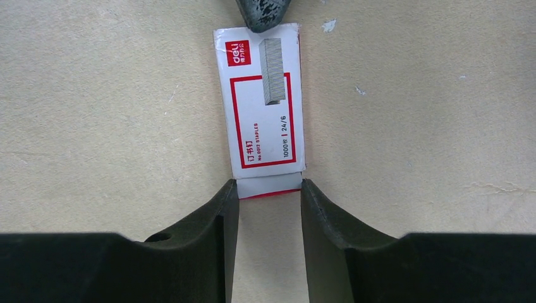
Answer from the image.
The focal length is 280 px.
With a tolerance of 31 millimeters, is the gripper pointed at the box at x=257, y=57?
No.
